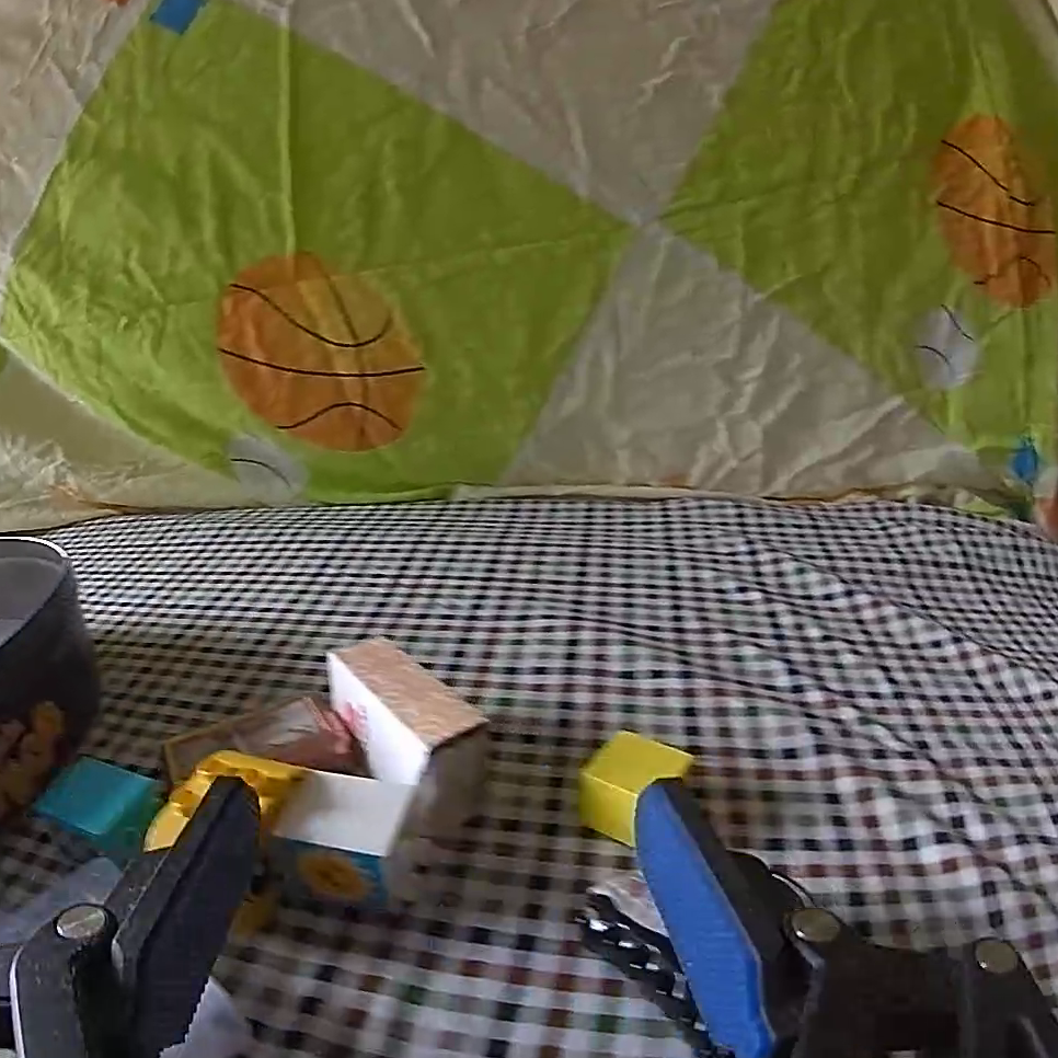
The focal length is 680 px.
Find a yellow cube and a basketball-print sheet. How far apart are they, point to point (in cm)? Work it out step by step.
Yellow cube: pixel (629, 763), depth ≈ 22.0 cm
Basketball-print sheet: pixel (160, 180), depth ≈ 39.9 cm
Offset in the image plane ≈ 46.9 cm
Depth offset = 39.9 − 22.0 = 17.9 cm
Distance = √(offset in the image plane² + depth offset²) = √(46.9² + 17.9²) = 50.2 cm
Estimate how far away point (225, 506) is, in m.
0.564
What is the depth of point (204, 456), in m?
0.535
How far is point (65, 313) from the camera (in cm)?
45.9
